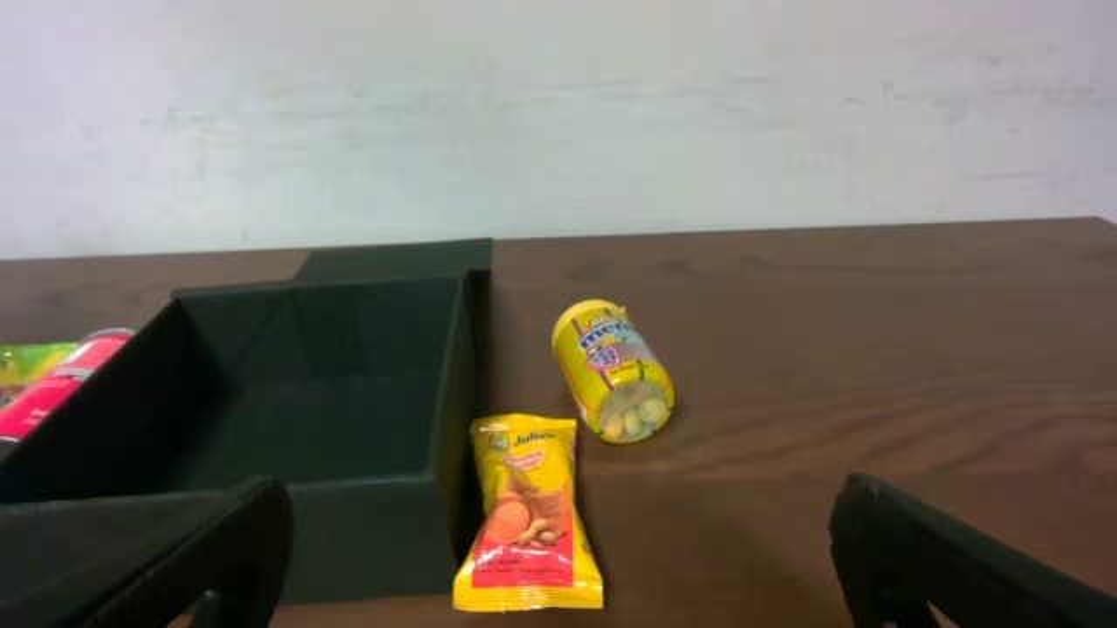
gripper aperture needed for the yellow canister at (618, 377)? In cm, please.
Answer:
5.2 cm
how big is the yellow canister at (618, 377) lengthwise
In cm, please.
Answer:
9.3 cm
